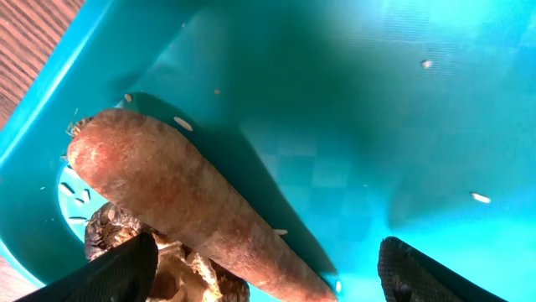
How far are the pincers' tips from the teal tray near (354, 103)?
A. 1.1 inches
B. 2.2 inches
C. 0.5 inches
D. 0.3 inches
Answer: B
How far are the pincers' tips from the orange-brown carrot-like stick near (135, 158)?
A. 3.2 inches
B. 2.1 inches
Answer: B
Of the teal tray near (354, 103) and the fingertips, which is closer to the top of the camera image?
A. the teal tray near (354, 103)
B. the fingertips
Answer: A
